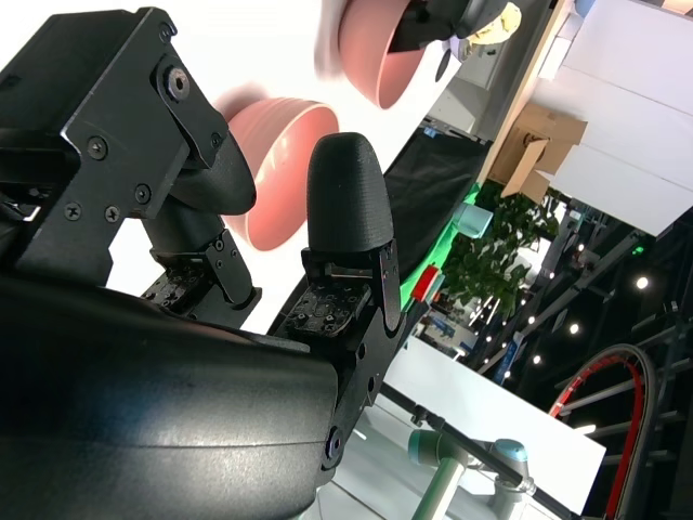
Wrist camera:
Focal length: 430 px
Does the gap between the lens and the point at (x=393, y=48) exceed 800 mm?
No
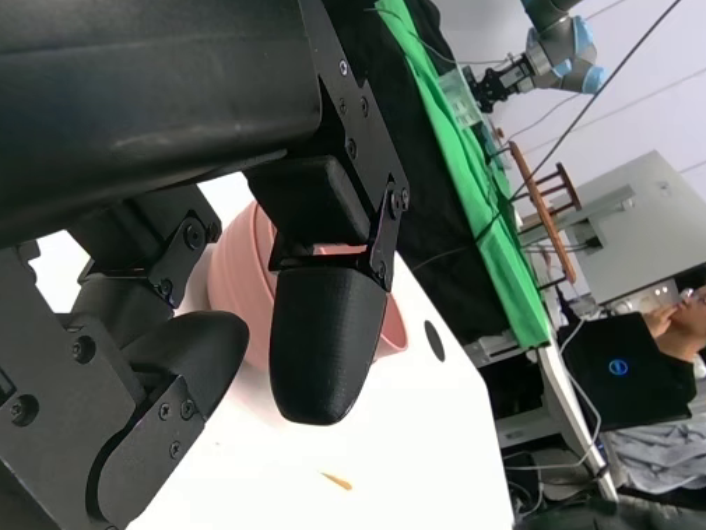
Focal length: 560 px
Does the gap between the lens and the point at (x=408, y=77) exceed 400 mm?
Yes
